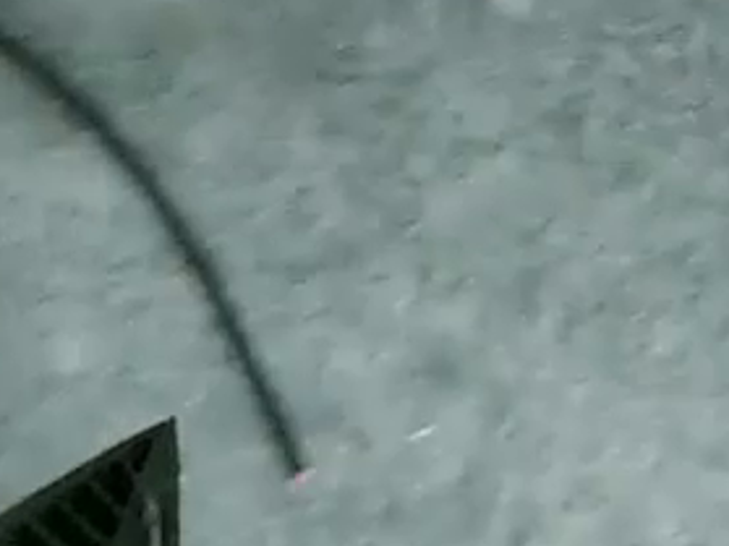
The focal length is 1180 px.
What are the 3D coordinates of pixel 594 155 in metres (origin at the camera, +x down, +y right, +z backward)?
(-0.019, 0.037, -0.196)

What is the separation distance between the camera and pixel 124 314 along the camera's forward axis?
0.669 ft

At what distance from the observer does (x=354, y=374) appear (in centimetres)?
20.2

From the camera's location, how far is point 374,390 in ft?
0.662

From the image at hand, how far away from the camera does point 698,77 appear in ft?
0.636

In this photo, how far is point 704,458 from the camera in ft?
0.655

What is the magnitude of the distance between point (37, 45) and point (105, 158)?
0.023m

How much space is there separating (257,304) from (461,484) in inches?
1.81

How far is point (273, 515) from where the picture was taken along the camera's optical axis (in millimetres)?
205

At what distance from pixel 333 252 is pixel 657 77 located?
0.191 feet

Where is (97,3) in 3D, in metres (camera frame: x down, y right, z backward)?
(-0.046, -0.045, -0.199)

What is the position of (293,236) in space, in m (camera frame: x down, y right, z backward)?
(-0.006, -0.012, -0.200)

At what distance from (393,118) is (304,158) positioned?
16 mm

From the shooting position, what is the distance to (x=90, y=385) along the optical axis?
0.675ft

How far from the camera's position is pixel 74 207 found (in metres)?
0.203

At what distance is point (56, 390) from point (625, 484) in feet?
0.324

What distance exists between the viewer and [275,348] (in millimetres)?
203
